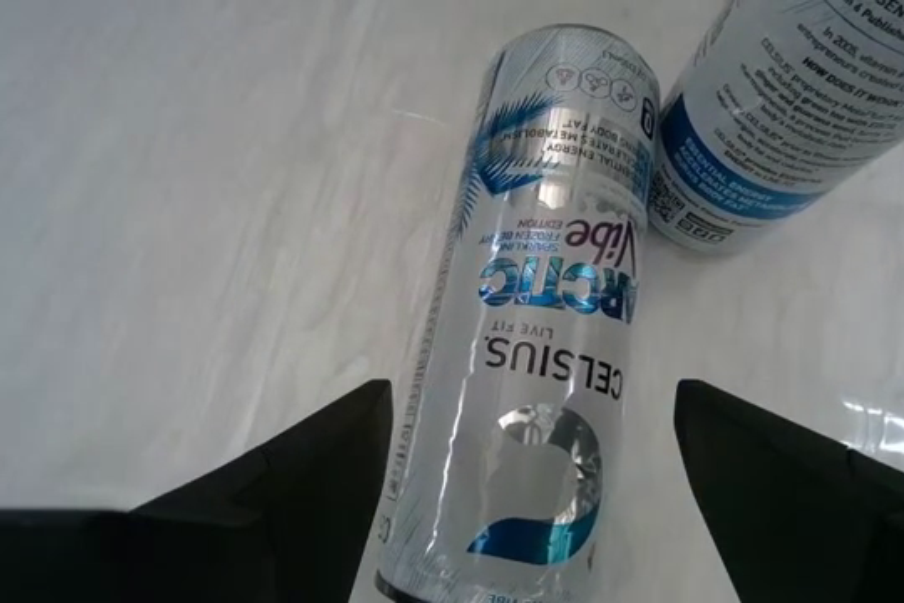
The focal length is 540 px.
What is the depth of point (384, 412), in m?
0.097
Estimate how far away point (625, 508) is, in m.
0.170
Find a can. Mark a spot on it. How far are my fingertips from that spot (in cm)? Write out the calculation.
Where the fingertips would meet: pixel (530, 401), depth ≈ 11.0 cm
Can: pixel (511, 416), depth ≈ 11.9 cm
Ahead = object depth − fingertip depth = 11.9 − 11.0 = 0.9 cm
Right of the fingertips ≈ -0.3 cm
Down from the fingertips ≈ 0.5 cm
Straight-line distance = √(ahead² + right² + down²) = √(0.9² + (-0.3)² + 0.5²) = 1.1 cm
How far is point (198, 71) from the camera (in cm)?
20.0
